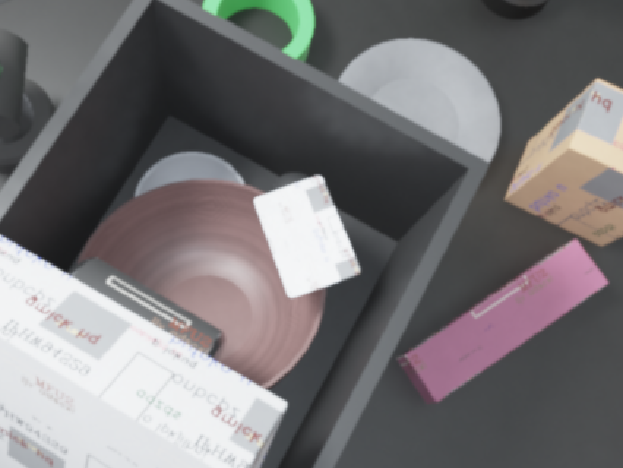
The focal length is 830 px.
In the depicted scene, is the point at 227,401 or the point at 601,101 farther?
the point at 601,101

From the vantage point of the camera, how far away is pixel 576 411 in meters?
0.741

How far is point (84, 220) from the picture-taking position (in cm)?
67.7

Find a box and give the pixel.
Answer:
(610, 164)

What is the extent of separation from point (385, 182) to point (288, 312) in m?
0.131

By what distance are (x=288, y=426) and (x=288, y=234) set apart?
18.8 cm

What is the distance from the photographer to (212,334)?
54.1cm

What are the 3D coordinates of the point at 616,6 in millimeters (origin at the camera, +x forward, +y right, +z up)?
(841, 303, 227)

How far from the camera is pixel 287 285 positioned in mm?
592

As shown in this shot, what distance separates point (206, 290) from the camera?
0.693 metres

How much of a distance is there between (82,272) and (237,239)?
0.189 meters

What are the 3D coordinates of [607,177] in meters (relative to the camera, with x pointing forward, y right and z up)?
(0.656, 0.228, 0.044)

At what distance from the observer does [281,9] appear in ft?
2.574

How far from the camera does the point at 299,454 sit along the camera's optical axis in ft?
1.967

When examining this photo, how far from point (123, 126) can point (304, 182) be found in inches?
5.91

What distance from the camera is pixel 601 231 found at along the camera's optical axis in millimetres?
750
